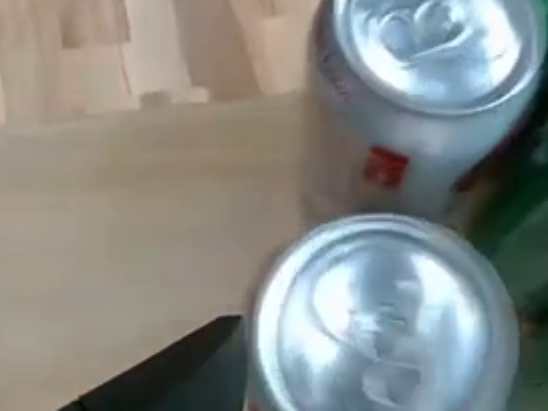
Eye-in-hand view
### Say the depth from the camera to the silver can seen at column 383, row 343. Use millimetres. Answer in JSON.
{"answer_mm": 140}

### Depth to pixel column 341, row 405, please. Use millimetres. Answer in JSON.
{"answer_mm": 136}

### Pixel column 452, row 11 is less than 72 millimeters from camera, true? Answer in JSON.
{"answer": false}

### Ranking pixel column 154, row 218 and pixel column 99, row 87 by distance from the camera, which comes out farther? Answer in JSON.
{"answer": "pixel column 99, row 87"}

